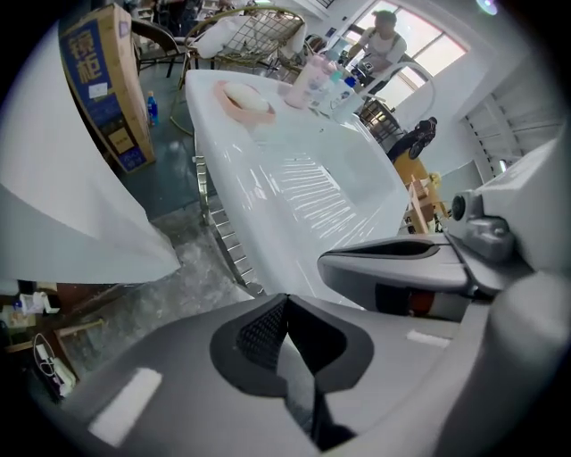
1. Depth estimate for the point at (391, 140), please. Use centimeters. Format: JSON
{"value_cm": 274.7}
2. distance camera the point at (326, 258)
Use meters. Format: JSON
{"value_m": 0.107}
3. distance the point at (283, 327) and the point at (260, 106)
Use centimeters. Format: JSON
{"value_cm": 29.4}
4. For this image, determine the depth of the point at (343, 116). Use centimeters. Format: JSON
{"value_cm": 35.9}
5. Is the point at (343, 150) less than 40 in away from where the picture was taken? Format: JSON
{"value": true}
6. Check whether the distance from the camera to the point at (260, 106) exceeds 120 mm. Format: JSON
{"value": true}
